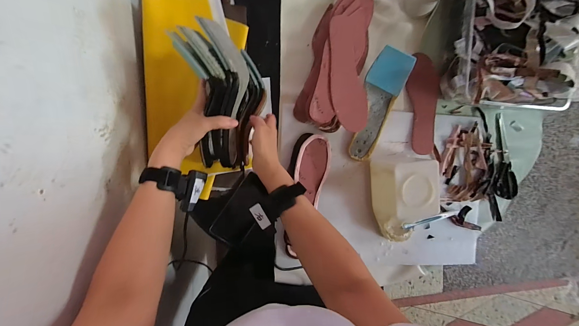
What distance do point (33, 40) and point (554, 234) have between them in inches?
92.96

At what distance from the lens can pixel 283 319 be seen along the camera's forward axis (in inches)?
10.36

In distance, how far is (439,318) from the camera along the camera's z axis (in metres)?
1.447

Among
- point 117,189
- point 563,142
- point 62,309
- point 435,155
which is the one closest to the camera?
point 62,309

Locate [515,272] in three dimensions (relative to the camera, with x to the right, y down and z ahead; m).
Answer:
(1.351, 0.653, 1.491)

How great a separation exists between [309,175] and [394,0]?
0.437 meters

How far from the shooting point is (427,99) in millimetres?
581

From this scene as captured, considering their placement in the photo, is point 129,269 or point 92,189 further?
point 92,189

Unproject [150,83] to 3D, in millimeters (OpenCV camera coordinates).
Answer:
(-270, -155, 485)

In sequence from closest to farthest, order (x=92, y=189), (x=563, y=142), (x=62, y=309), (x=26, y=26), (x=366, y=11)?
(x=26, y=26) < (x=62, y=309) < (x=92, y=189) < (x=366, y=11) < (x=563, y=142)

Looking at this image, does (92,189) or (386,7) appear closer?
(92,189)

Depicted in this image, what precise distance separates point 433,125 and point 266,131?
0.420 metres

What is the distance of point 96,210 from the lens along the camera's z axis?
1.143ft

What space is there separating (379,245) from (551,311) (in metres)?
1.844

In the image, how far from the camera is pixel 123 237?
0.314 metres

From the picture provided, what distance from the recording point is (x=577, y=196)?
5.050 ft

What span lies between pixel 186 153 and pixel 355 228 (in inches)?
16.31

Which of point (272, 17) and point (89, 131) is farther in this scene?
point (272, 17)

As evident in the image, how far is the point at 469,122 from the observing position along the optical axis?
0.604 meters

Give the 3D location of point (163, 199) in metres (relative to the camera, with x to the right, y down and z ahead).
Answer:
(-0.181, 0.052, 0.359)

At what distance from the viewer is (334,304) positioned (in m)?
0.337

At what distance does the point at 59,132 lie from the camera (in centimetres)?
29.1

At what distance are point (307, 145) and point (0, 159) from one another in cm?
43.3
